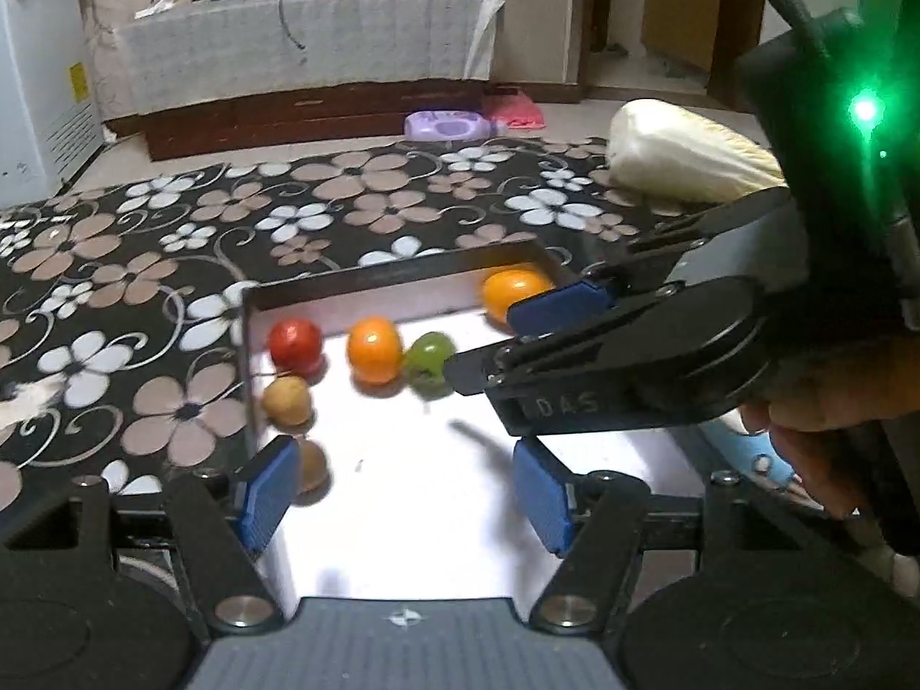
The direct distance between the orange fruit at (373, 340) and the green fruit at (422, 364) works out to 27 millimetres.
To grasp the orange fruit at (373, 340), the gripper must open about 27 millimetres.
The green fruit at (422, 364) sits 267 millimetres from the camera.
